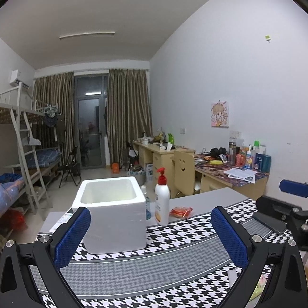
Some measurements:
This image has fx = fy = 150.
i need the depth for the spot at (67,172)
[metres] Answer in a sentence.
Answer: It's 2.77 meters away.
How far from the camera would you say the houndstooth cloth seen at (173,239) is? [metres] Tell me briefly.
Answer: About 0.38 meters from the camera.
how far is the houndstooth cloth seen at (173,239) from the small red soft packet seen at (181,211) in real life
[metres] Tell me briefly.
Answer: Straight line: 0.14 meters.
So how far away from us is the white foam box seen at (111,211) in this picture? [metres] Tell me briefly.
Answer: About 0.30 meters.
what depth is the small red soft packet seen at (181,211) at
[metres] Answer in a sentence.
Answer: The camera is 0.50 meters from the small red soft packet seen at (181,211).
closest to cam between the spot at (71,71) and the spot at (125,64)? Answer in a sentence.
Answer: The spot at (71,71) is nearer the lens.
Given 0.8 meters, is the spot at (186,161) nearer the camera than that?
Answer: Nope
